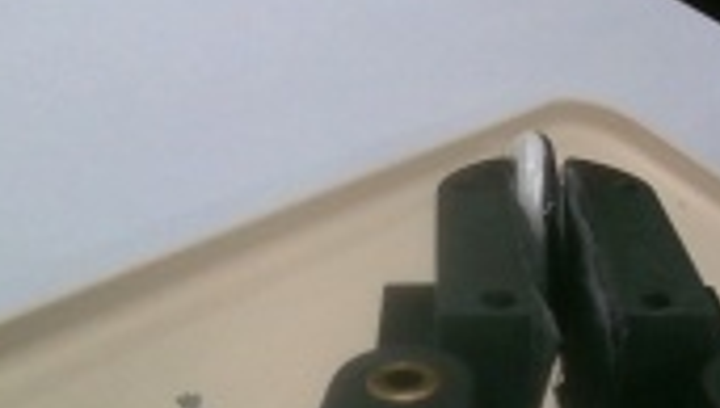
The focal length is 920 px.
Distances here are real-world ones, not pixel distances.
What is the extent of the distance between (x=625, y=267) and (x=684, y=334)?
1.0 cm

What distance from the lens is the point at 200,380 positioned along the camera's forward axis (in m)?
0.249

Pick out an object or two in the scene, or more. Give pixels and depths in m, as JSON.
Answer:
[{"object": "thin spoon handle", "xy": [528, 182], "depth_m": 0.109}]

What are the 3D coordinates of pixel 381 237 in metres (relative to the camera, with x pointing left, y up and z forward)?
(-0.008, -0.011, 0.313)

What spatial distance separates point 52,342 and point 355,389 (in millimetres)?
192

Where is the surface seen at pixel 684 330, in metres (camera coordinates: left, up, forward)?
(-0.027, -0.011, 0.075)

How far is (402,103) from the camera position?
390 millimetres

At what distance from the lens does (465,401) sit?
2.76 inches

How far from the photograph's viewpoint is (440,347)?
0.079 meters

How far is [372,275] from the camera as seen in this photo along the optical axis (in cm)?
29.7

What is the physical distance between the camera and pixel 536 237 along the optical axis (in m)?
0.096

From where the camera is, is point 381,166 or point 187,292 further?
point 381,166

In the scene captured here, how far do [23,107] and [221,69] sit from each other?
0.081 metres

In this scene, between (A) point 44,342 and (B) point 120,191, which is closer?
(A) point 44,342

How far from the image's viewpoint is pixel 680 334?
0.247ft

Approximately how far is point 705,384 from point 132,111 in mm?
293

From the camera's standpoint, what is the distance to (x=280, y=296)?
0.281 m

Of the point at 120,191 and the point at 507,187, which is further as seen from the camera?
the point at 120,191
